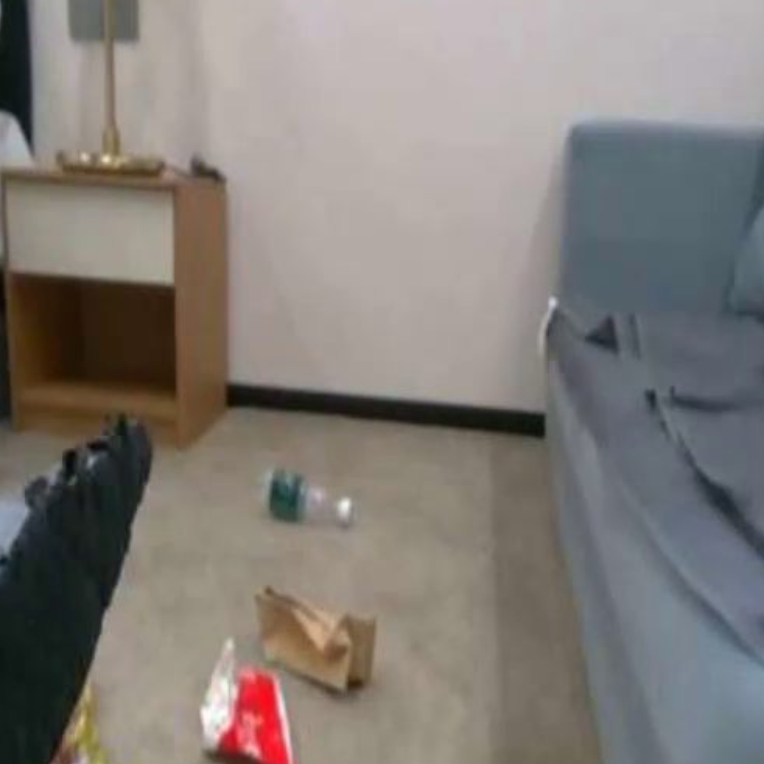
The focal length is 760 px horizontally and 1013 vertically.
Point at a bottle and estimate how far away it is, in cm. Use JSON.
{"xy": [291, 500], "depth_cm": 140.0}
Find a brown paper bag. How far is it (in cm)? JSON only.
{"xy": [329, 648], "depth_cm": 95.1}
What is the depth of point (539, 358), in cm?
192.2
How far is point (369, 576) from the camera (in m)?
1.253
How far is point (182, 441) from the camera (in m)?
1.712
